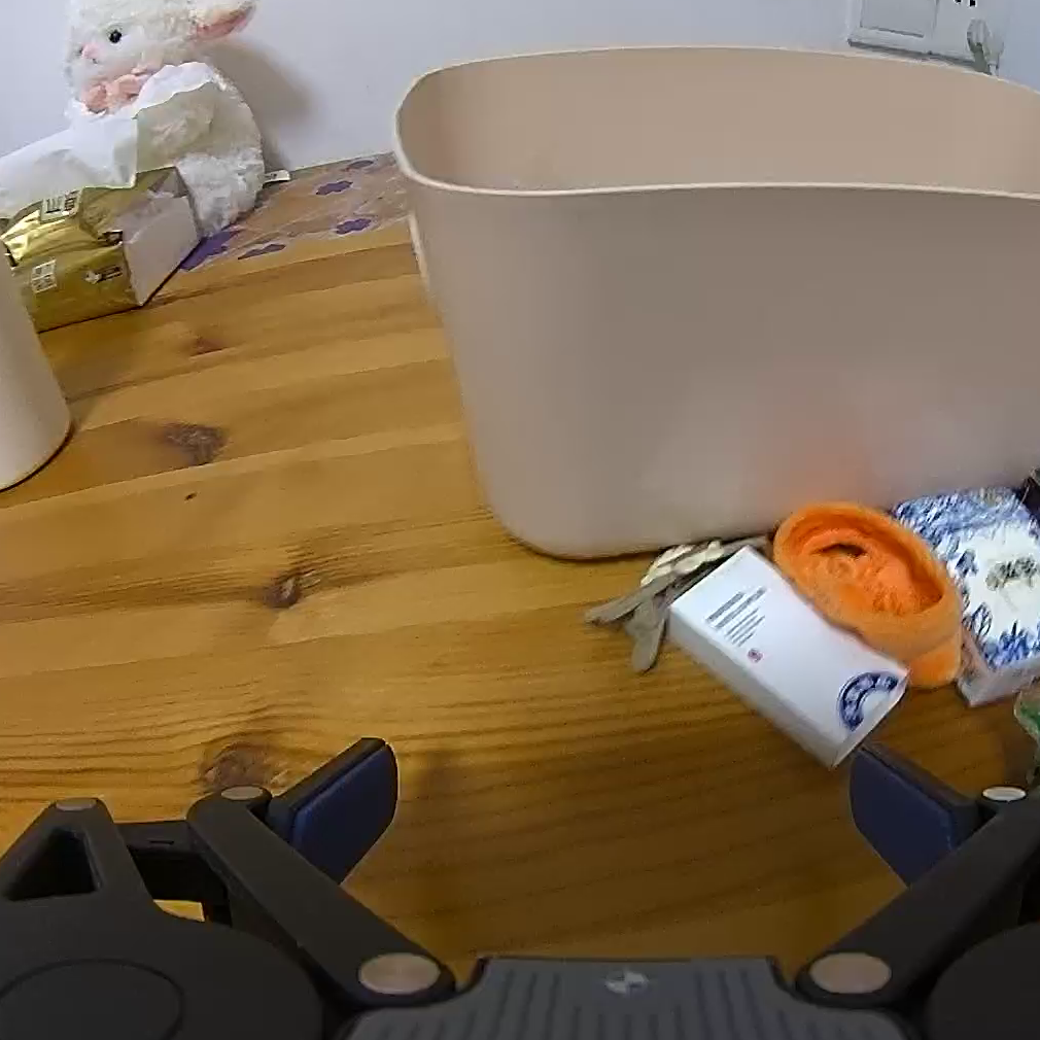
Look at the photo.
From this photo, how wide is the white box seen at <741, 621>?
Answer:
29 mm
Straight-line distance, the large beige bin seen at <730, 286> to the white box seen at <741, 621>?
Answer:
85 mm
closer to camera: the orange sock seen at <862, 569> or the large beige bin seen at <730, 286>?
Answer:
The large beige bin
Next: the gold-wrapped tissue box seen at <96, 249> or the white box seen at <741, 621>, which is closer to the camera?
Answer:
The white box
